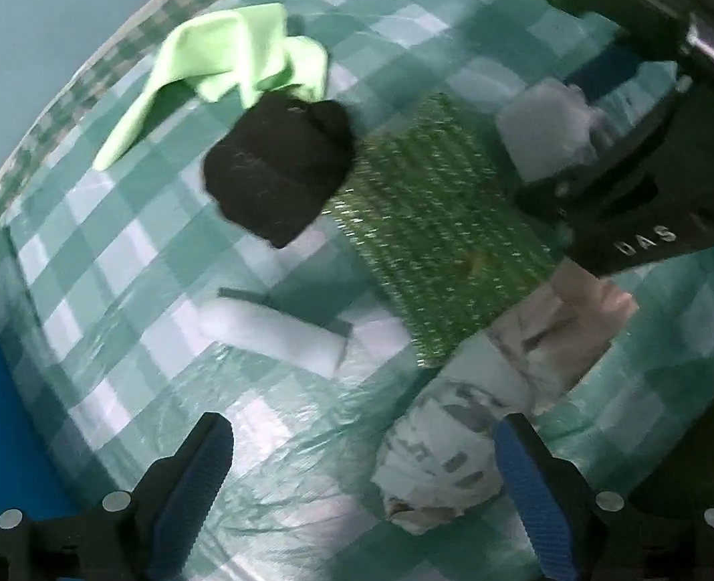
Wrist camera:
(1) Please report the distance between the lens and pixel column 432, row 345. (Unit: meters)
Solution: ~0.164m
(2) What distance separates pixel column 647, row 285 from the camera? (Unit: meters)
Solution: ~0.165m
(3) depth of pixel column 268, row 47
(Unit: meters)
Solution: ~0.175m
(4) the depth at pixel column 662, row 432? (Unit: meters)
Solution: ~0.153m
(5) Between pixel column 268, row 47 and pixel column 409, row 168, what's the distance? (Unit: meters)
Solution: ~0.094m
